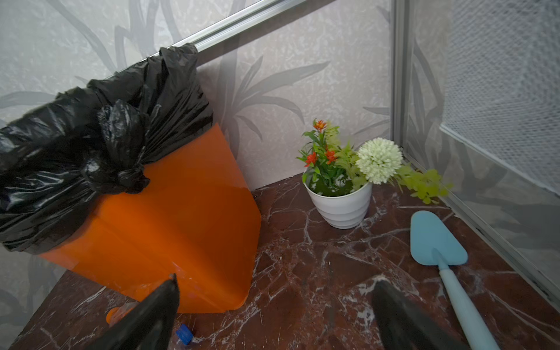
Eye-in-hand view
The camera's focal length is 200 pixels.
### What direction, left or right, puts the gripper in line with the white flower pot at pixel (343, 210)? Use a full sentence.
In the photo, the white flower pot is found to the right of the gripper.

